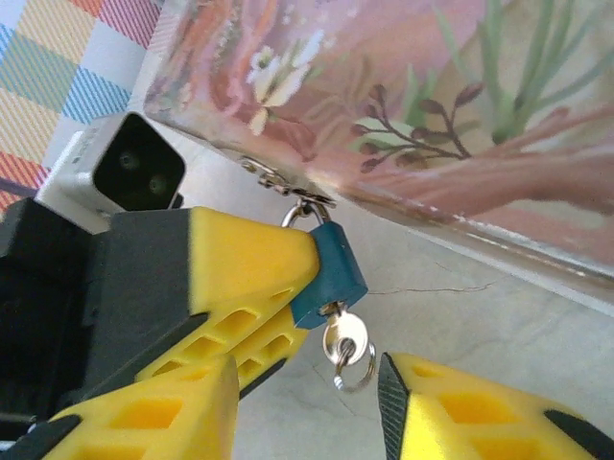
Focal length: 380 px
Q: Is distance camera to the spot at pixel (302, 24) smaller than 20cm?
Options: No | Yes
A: Yes
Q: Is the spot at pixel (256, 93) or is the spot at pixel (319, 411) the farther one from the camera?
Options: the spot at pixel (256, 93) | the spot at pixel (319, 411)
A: the spot at pixel (319, 411)
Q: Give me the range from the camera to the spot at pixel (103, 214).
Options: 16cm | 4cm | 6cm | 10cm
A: 16cm
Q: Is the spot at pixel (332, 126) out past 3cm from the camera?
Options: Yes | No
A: Yes
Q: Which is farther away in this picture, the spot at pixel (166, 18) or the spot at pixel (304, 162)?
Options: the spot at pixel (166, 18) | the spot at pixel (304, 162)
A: the spot at pixel (166, 18)
